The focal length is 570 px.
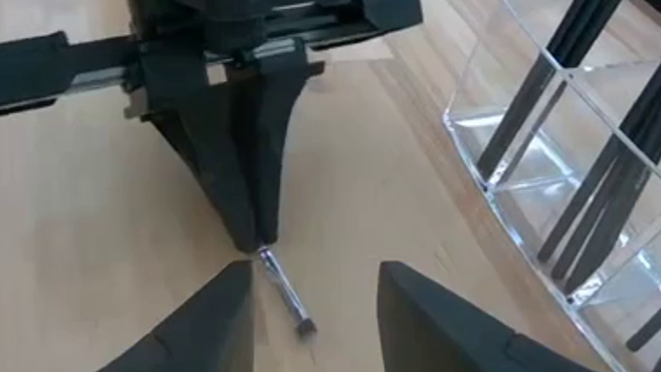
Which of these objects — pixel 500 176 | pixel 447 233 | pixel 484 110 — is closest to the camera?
pixel 447 233

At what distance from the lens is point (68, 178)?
0.817 ft

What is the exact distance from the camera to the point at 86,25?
32.2 centimetres

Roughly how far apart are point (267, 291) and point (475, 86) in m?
0.182

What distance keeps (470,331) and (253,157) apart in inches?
6.04

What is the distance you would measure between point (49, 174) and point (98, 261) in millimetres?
54

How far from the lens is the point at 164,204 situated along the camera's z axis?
252mm

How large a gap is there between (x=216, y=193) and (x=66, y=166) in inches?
3.41

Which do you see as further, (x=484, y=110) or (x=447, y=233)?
(x=484, y=110)

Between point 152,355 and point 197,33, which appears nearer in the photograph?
point 152,355

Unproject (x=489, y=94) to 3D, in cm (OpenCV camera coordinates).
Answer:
(8.8, -5.1, 32.7)

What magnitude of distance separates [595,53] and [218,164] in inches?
12.50

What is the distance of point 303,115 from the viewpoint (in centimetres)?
31.0

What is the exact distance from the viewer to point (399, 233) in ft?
0.889

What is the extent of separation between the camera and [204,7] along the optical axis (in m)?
0.168

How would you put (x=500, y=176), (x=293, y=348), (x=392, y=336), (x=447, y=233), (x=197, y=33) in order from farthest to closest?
(x=500, y=176) → (x=447, y=233) → (x=293, y=348) → (x=197, y=33) → (x=392, y=336)

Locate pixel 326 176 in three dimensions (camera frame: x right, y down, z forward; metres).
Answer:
(-0.003, -0.005, 0.285)

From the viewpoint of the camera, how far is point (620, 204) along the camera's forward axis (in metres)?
0.243

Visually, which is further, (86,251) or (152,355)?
(86,251)

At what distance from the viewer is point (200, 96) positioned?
199mm

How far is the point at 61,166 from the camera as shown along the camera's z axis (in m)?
0.252

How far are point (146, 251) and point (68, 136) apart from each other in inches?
3.11

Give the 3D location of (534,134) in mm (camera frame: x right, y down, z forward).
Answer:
(103, -26, 302)
